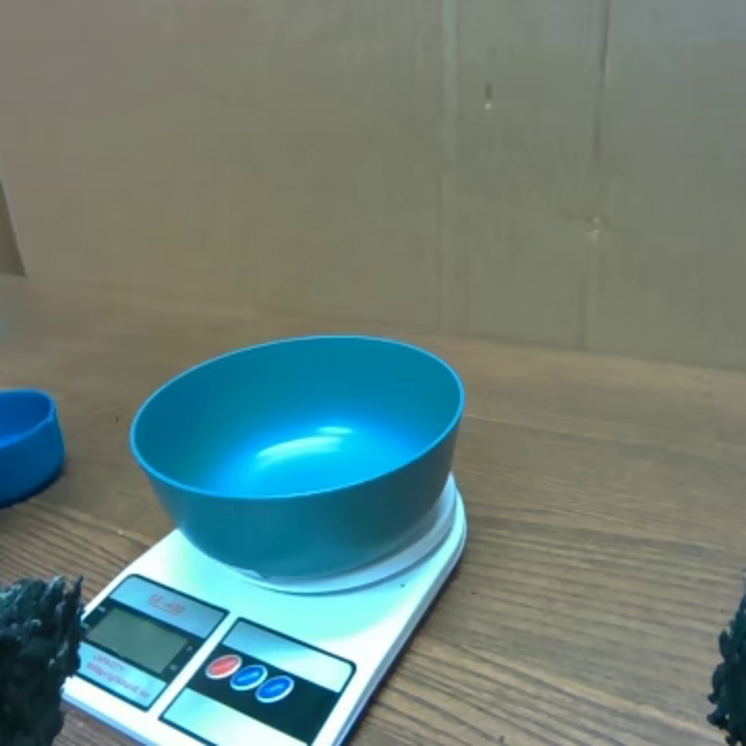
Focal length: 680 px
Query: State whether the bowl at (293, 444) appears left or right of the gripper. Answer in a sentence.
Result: The lateral correction needed for the bowl at (293, 444) is to the left.
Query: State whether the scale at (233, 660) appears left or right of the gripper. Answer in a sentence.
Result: The lateral correction needed for the scale at (233, 660) is to the left.
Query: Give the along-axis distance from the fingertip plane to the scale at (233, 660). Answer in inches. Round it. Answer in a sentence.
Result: The approach depth from the fingertips to the scale at (233, 660) is about 6 inches.
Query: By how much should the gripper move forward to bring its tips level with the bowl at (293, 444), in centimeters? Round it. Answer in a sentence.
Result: The along-axis distance from the fingertips to the bowl at (293, 444) works out to 29 centimeters.
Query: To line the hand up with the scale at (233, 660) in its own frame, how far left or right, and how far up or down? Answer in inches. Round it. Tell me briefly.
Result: Move 3 inches to the left and 7 inches down.
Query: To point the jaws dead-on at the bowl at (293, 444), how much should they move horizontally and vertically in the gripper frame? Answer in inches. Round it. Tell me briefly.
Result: Go 3 inches to the left and 6 inches down.
